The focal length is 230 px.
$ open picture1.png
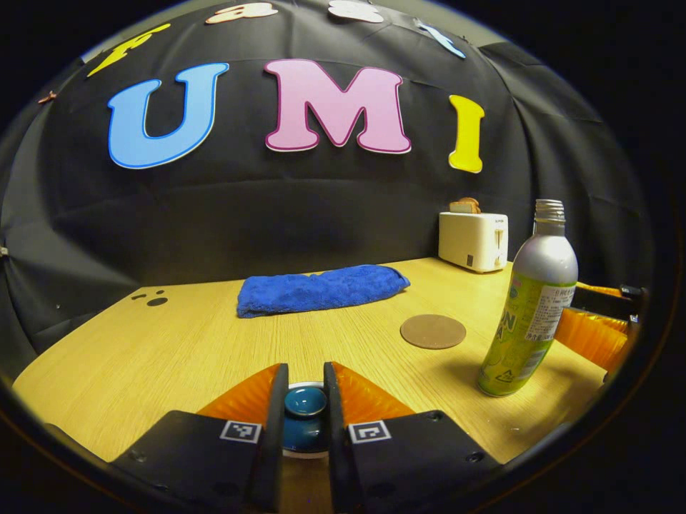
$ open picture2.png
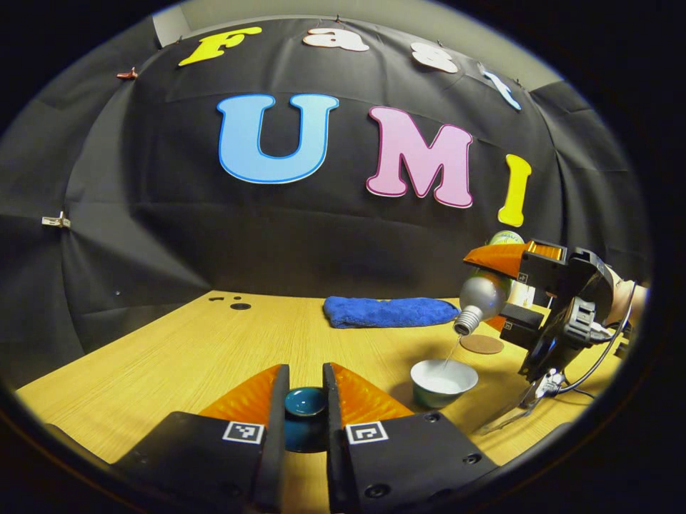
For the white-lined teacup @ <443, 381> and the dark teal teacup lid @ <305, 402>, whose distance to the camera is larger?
the white-lined teacup
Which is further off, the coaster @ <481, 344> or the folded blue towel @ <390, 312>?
the folded blue towel
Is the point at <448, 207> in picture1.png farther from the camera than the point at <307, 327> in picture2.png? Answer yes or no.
yes
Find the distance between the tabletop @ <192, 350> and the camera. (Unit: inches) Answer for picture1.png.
roughly 9.7 inches
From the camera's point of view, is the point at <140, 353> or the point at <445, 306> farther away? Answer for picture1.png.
the point at <445, 306>
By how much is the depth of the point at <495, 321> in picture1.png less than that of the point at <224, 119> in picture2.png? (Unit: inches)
5.9 inches
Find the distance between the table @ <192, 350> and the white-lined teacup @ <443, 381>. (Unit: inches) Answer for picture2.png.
roughly 14.1 inches
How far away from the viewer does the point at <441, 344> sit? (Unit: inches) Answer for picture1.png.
roughly 10.3 inches
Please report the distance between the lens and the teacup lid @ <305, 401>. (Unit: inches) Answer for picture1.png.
roughly 3.8 inches
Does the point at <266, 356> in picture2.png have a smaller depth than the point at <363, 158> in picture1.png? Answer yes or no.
yes
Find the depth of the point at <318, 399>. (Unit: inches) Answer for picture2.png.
roughly 3.8 inches
